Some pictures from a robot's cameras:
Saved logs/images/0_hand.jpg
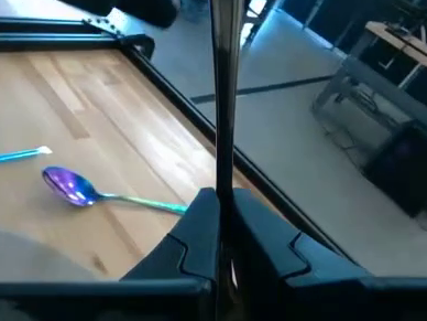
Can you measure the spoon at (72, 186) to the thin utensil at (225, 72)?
roughly 1.1 ft

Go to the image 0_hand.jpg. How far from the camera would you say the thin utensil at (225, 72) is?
roughly 0.3 ft

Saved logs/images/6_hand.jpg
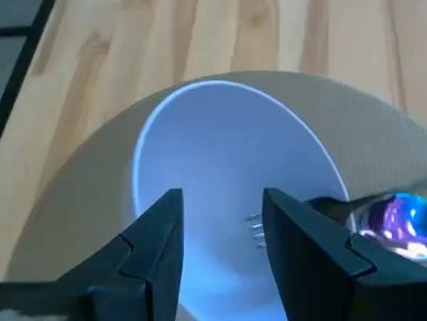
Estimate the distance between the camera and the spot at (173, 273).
roughly 0.3 ft

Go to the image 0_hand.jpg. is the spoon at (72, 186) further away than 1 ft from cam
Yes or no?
yes

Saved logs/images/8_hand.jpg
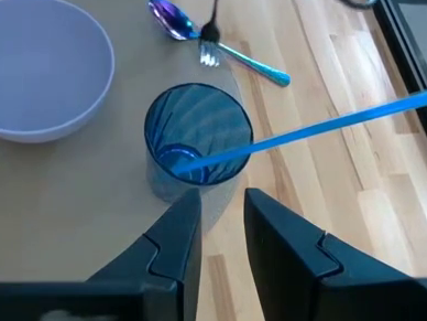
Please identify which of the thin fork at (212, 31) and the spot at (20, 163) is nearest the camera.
the spot at (20, 163)

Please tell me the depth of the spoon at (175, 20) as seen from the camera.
roughly 1.4 ft

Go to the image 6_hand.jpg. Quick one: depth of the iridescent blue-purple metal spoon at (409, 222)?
roughly 0.7 ft

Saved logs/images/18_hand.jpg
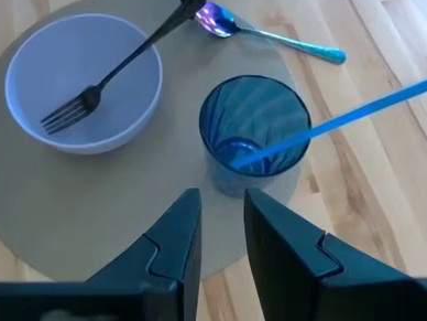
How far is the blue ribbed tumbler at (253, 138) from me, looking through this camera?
roughly 1.2 ft

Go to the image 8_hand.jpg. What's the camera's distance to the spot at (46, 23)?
roughly 1.1 ft

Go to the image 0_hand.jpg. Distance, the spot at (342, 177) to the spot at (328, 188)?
roughly 0.9 ft

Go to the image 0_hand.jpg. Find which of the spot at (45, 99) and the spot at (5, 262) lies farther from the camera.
the spot at (45, 99)

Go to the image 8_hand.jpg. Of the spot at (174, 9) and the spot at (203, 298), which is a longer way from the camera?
the spot at (174, 9)

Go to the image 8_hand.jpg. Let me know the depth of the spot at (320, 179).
roughly 1.4 ft

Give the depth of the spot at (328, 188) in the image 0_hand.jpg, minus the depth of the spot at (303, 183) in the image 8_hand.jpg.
6.3 ft

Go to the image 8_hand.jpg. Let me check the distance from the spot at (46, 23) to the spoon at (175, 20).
roughly 0.5 ft

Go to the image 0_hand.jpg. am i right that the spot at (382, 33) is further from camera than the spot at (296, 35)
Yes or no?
no

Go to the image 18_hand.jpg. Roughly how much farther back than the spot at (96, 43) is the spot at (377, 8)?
roughly 0.4 ft

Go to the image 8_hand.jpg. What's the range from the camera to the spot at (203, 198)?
roughly 1.3 ft

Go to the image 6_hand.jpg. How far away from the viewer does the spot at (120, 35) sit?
roughly 1.2 ft

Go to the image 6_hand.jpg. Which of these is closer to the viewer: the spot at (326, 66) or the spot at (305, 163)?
the spot at (305, 163)

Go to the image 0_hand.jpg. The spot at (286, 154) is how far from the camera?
roughly 7.9 ft

